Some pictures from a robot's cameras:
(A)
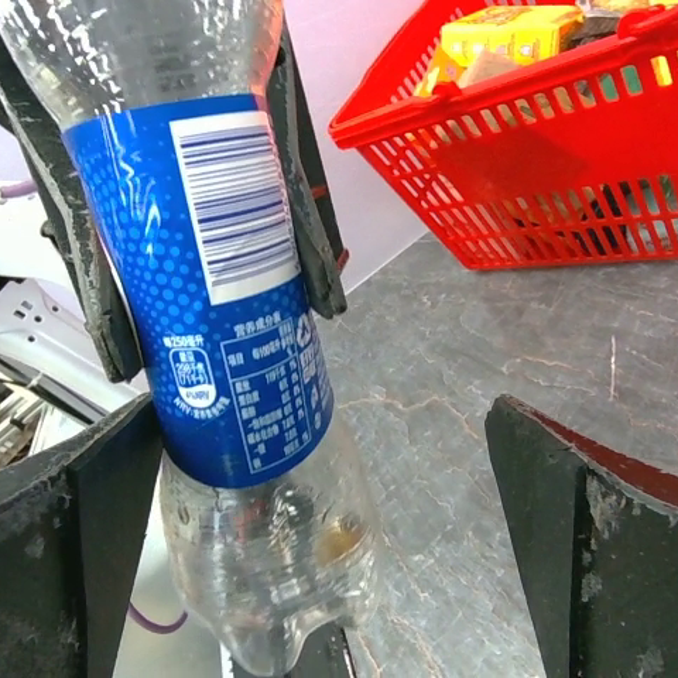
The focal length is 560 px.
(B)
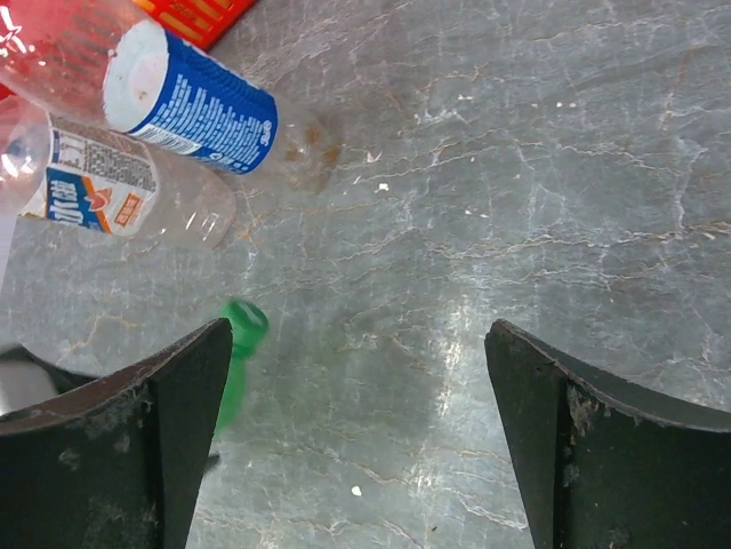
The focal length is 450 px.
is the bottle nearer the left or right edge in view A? Left
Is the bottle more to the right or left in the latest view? Left
